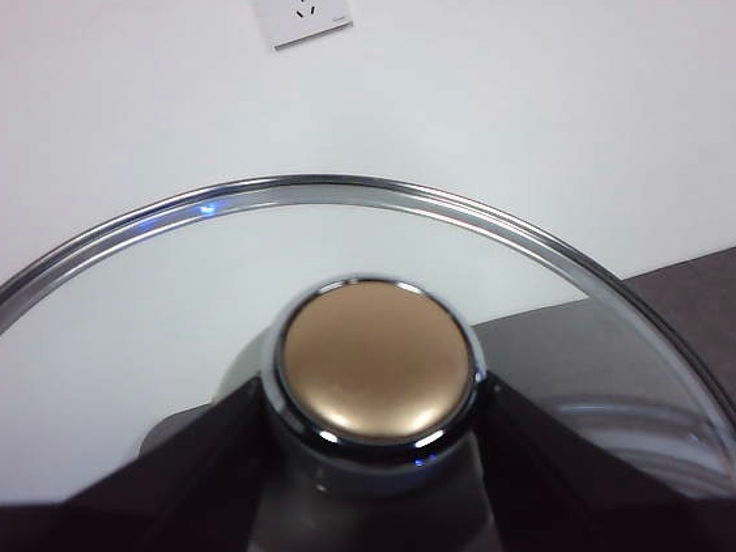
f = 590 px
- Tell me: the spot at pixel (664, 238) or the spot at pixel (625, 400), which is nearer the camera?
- The spot at pixel (625, 400)
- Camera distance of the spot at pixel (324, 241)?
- Around 26.8 inches
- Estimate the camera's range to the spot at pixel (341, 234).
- Around 26.2 inches
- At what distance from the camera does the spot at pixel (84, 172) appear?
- Around 26.9 inches
